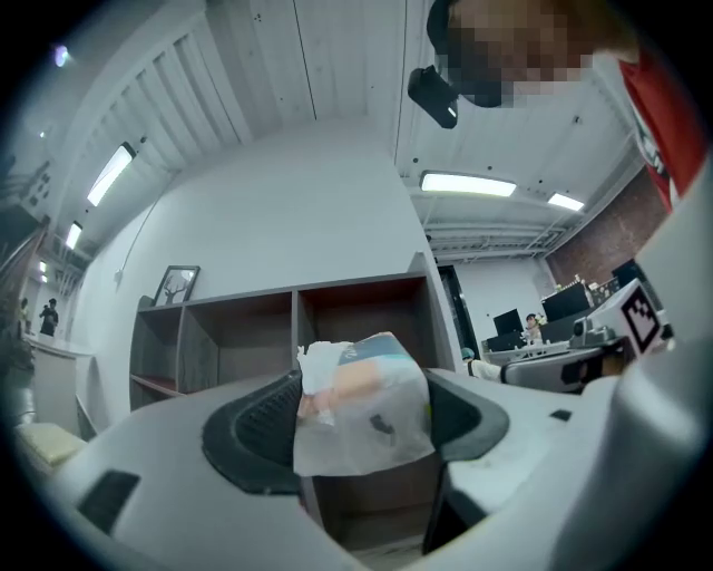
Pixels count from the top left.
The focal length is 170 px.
Q: So how far away from us is pixel (450,290) in this picture?
A: roughly 3.21 m
Q: How far does the shelf near (277,322) lie from the point of view of this shot?
A: roughly 0.41 m
Q: Estimate the distance from the camera to pixel (410,163).
A: roughly 1.51 m
Q: What's the range from the camera to pixel (465,202)?
A: roughly 1.97 m
Q: Please compute the straight-line distance between the shelf near (277,322) and pixel (460,210).
A: roughly 2.68 m
